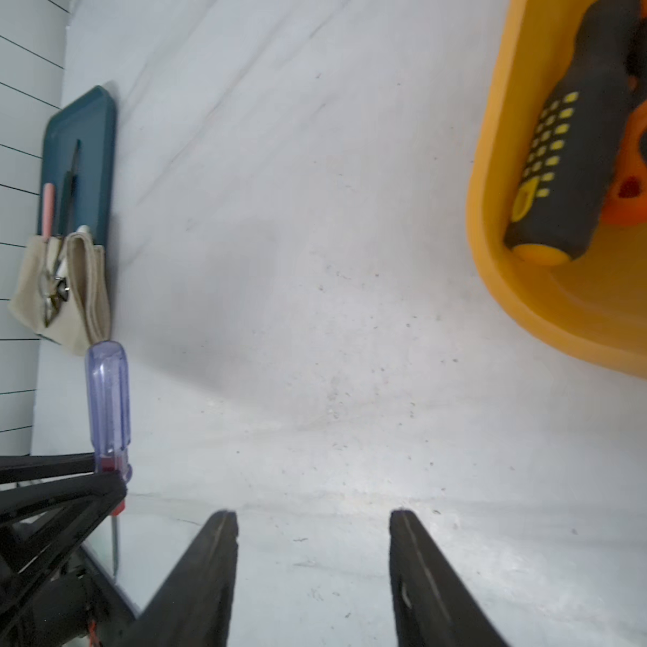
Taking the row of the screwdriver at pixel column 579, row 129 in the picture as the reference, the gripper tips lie below it.
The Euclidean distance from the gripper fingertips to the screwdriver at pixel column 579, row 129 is 5.9 in.
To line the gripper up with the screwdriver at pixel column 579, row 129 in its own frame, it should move 3.6 in to the right and 3.5 in up.
